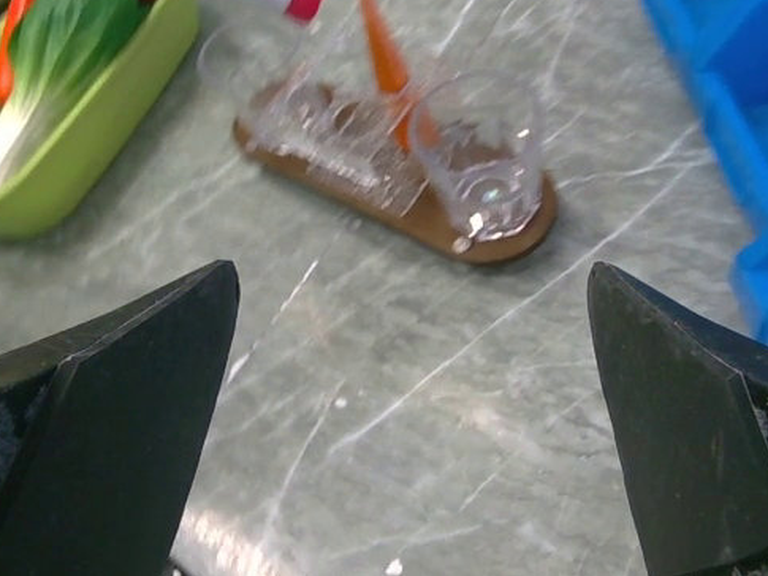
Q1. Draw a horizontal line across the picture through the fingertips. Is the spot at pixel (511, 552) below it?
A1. Yes.

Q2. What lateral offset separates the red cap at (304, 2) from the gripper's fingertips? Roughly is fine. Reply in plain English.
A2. Measured sideways from the fingers, the position of the red cap at (304, 2) is 8 cm to the left.

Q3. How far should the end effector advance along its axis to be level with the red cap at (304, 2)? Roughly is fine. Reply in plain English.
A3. The approach-axis offset between the TCP and the red cap at (304, 2) is 26 cm.

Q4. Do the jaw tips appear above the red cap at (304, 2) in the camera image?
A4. No.

